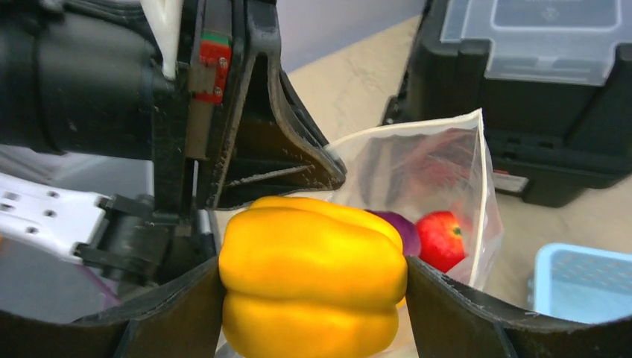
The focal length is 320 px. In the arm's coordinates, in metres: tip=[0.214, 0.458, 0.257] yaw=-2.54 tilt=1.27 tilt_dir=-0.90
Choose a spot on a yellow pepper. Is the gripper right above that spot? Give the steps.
Yellow pepper: pixel (313, 261)
Going straight down, the gripper lands at: (316, 262)
Gap right in the image ≈ 0.006 m
Gap up in the image ≈ -0.010 m
Image right, in the arm's axes = (cos(yaw), sin(yaw)) = (cos(-2.54), sin(-2.54)) = (-0.824, -0.566)
Image up, in the arm's axes = (-sin(yaw), cos(yaw)) = (0.566, -0.824)
Move = gap right · image right + gap up · image up = 0.006 · (-0.824, -0.566) + (-0.010) · (0.566, -0.824) = (-0.011, 0.005) m
Target = tip + move = (0.214, 0.458) + (-0.011, 0.005) = (0.203, 0.463) m
Length of the move = √((-0.011)² + 0.005²) = 0.012 m
Lined up (within 0.02 m)? 0.012 < 0.02, so yes
